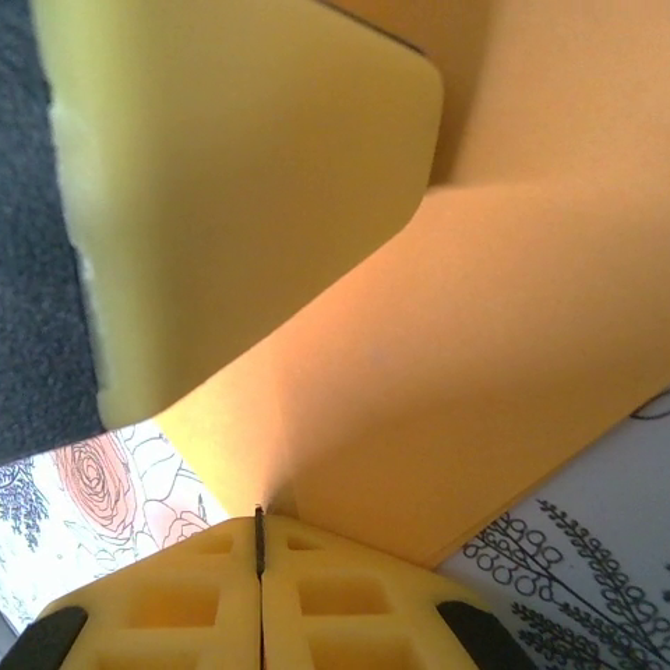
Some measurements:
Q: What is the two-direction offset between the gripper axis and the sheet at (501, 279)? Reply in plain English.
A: Adjust 0.025 metres to the right and 0.053 metres up.
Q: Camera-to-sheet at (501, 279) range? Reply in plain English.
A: I'd say 0.058 metres.
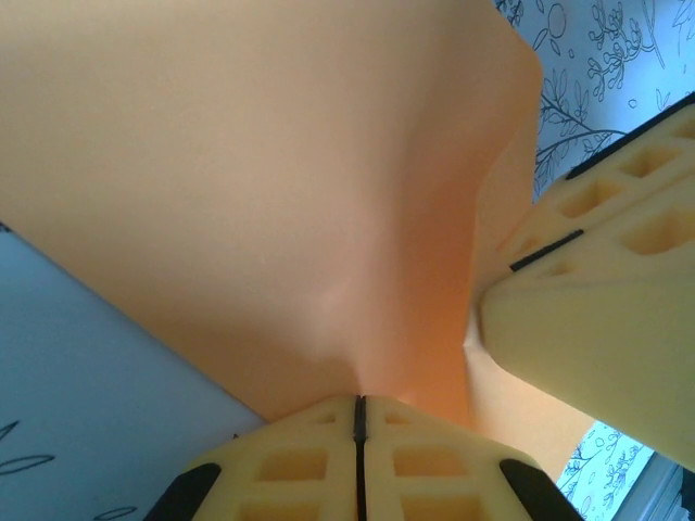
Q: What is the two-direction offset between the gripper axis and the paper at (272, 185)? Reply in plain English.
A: Adjust 0.016 metres to the left and 0.051 metres up.
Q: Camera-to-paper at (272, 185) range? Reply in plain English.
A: I'd say 0.074 metres.
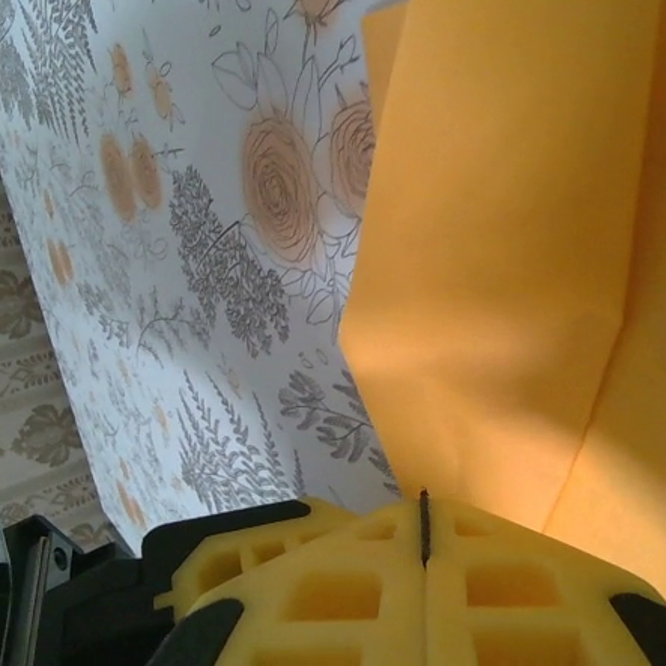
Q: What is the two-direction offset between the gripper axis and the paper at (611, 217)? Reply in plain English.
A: Adjust 0.027 metres to the right and 0.047 metres up.
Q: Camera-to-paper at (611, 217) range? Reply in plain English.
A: I'd say 0.086 metres.
